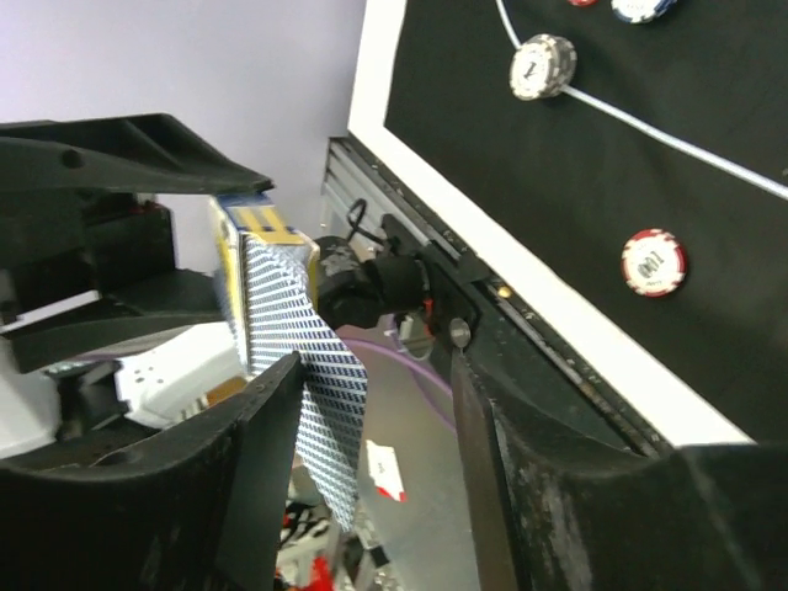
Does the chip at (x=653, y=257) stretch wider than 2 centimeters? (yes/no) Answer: yes
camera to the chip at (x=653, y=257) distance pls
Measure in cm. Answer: It's 30.0 centimeters away.
